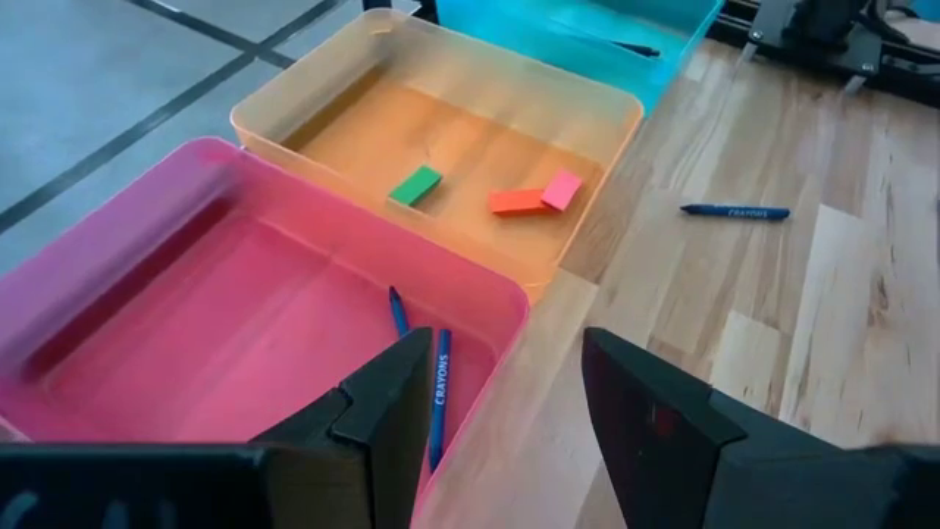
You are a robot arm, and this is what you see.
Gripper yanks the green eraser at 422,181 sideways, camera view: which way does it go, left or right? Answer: Right
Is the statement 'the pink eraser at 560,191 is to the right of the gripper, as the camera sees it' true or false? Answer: True
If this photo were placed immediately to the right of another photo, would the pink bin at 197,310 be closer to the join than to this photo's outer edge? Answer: Yes
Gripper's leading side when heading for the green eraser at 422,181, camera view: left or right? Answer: Left
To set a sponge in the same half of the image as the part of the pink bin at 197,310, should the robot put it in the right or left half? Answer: Left
